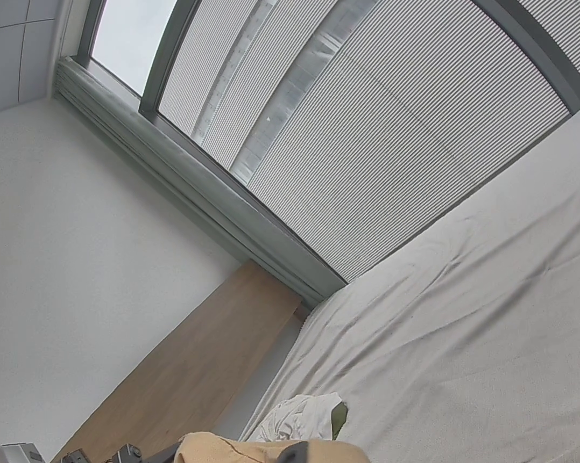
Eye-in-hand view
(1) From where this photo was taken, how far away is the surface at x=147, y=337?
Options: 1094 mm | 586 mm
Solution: 1094 mm
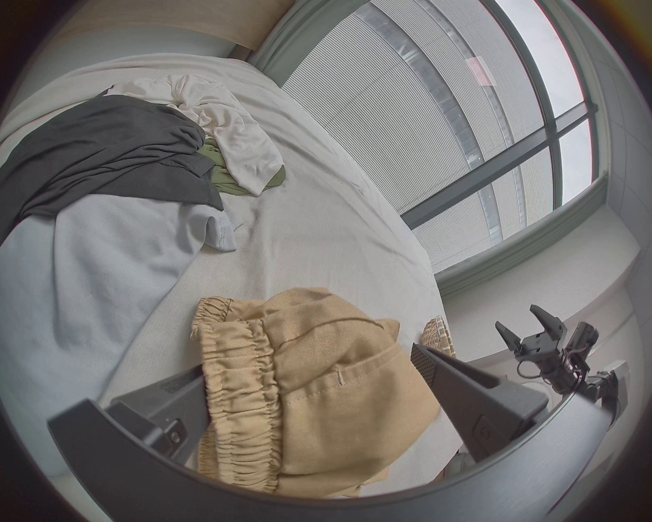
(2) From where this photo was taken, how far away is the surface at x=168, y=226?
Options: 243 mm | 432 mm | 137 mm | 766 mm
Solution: 137 mm
